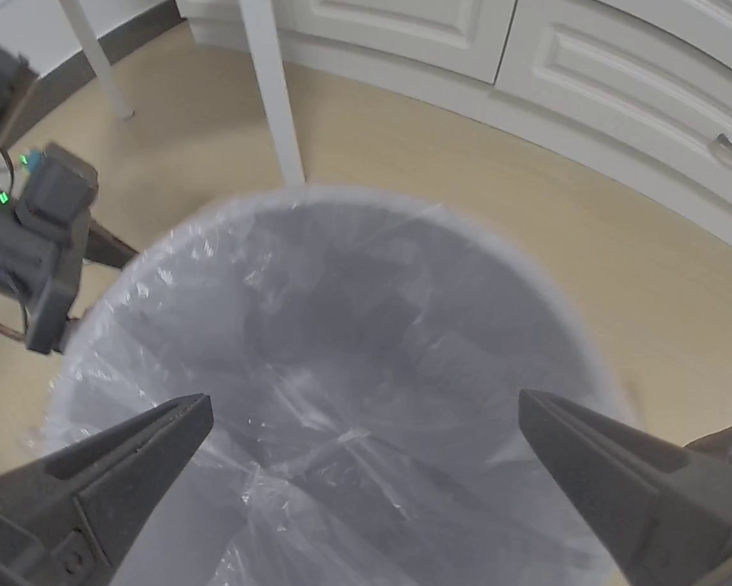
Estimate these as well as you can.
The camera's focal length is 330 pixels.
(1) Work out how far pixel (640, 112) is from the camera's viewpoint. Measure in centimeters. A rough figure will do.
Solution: approx. 35 centimeters
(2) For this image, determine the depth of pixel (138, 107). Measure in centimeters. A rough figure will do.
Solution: approx. 56 centimeters
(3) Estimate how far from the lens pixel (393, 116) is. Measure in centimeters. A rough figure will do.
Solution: approx. 53 centimeters
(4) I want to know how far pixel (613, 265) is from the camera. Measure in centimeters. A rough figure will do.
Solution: approx. 41 centimeters
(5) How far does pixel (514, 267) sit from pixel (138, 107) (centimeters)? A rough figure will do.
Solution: approx. 80 centimeters
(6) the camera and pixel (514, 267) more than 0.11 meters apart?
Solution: yes
